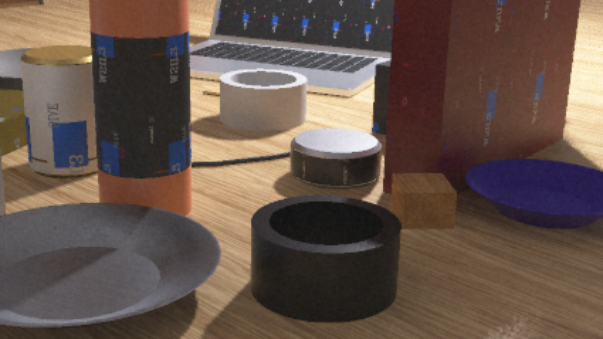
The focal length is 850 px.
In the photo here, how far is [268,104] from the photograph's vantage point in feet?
3.033

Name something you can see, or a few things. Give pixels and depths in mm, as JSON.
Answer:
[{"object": "bottle", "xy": [141, 41], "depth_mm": 627}, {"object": "block", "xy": [423, 200], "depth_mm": 676}, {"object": "box", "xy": [480, 70], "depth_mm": 741}]

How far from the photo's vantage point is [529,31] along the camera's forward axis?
805 millimetres

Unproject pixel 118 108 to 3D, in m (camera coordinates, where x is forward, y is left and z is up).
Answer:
(0.645, 0.139, 0.047)

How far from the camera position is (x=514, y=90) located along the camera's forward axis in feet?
2.645

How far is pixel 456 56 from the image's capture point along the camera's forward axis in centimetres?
70.0

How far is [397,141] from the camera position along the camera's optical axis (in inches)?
29.09

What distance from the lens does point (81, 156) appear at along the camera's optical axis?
0.768 metres

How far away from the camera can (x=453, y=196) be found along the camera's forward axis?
0.677m

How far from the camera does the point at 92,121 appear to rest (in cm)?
76.7

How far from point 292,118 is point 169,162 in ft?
0.975

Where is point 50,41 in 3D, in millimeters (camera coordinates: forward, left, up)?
(1391, 412, 210)
